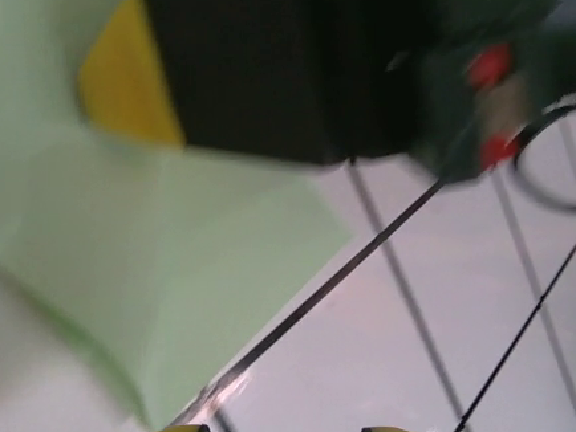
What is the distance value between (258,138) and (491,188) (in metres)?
0.199

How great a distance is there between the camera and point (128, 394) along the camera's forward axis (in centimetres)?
14.1

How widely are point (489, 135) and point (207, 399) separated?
11.2 cm

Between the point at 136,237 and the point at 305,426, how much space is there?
8.9 centimetres

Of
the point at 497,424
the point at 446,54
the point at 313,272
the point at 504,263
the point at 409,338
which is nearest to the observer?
the point at 446,54

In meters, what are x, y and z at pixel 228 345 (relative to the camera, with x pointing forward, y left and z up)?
(0.164, 0.019, -0.041)

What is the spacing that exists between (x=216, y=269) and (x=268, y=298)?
0.023m

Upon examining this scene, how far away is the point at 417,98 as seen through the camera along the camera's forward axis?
0.318ft

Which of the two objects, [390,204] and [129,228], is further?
[390,204]

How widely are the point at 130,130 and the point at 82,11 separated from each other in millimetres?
45

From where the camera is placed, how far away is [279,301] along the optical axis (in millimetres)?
179

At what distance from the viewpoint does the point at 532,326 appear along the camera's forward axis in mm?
292

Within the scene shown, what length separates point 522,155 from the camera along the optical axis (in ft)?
0.992

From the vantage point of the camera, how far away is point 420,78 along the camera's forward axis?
0.092 m

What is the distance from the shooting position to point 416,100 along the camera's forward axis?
0.098 meters

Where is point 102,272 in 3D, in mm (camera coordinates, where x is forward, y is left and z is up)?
(141, 50, -15)

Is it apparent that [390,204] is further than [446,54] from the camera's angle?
Yes

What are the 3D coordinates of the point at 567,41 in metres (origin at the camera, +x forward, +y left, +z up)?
(0.108, -0.056, 0.035)

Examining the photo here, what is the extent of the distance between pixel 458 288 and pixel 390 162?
7.2 centimetres

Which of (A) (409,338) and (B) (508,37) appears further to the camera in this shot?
(A) (409,338)

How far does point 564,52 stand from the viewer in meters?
0.110

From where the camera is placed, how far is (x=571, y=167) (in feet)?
1.144

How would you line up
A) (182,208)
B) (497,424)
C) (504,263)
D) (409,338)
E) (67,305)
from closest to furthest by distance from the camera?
(67,305)
(182,208)
(409,338)
(497,424)
(504,263)
